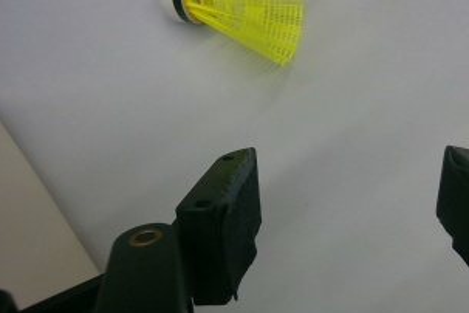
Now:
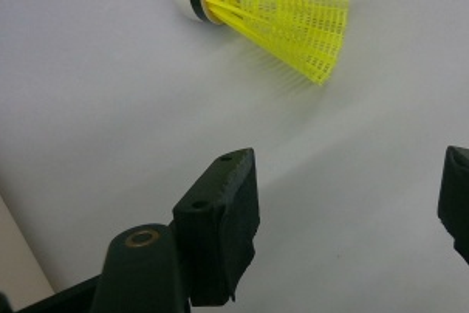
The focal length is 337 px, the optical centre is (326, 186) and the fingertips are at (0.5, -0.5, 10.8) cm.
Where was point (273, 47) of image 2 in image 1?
[244, 39]
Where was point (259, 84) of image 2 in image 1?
[234, 71]
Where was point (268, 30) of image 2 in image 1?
[239, 25]
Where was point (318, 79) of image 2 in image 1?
[281, 62]
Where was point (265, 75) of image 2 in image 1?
[238, 64]
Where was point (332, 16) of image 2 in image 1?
[290, 11]
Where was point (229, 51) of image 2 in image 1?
[208, 47]
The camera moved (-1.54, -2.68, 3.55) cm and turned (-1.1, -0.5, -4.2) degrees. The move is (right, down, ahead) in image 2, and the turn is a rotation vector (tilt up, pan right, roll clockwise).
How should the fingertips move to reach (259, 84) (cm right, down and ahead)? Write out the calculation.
Same point in image 1: (234, 71)
Lens distortion: small
With the camera's turn undone = (234, 71) rotated by (1.1, 0.5, 4.2) degrees = (245, 58)
Parallax in y = 58 - 84 = -26 px
Pixels from centre = 58 - 186 = -128 px
Depth = (focal length × move down - pixels from centre × move ahead) / parallax = (337 × (-2.68) - (-128) × 3.55) / (-26) = (-903.16 - (-454.4)) / (-26) = -448.76 / (-26) = 17.3 cm
Right of the camera = (x - centre x) × depth / focal length = (259 - 326) × 17.3 / 337 = -3.4 cm
Down from the camera = (y - centre y) × depth / focal length = (84 - 186) × 17.3 / 337 = -5.2 cm
Offset = (right, down, depth) - fingertips = (-3.4, -5.2, 17.3) - (0.5, -0.5, 10.8) = (-3.9, -4.7, 6.5) cm
If I closed now, would that point be between the fingertips? no
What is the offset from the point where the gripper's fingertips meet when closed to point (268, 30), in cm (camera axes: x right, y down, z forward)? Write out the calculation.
Same point in image 1: (239, 25)
Lens distortion: small
With the camera's turn undone = (239, 25) rotated by (1.1, 0.5, 4.2) degrees = (254, 11)
Parallax in y = 11 - 30 = -19 px
Pixels from centre = 11 - 186 = -175 px
Depth = (focal length × move down - pixels from centre × move ahead) / parallax = (337 × (-2.68) - (-175) × 3.55) / (-19) = (-903.16 - (-621.25)) / (-19) = -281.91 / (-19) = 14.8 cm
Right of the camera = (x - centre x) × depth / focal length = (268 - 326) × 14.8 / 337 = -2.5 cm
Down from the camera = (y - centre y) × depth / focal length = (30 - 186) × 14.8 / 337 = -6.9 cm
Offset = (right, down, depth) - fingertips = (-2.5, -6.9, 14.8) - (0.5, -0.5, 10.8) = (-3.0, -6.4, 4.0) cm
If I closed now, would that point be between the fingertips? no
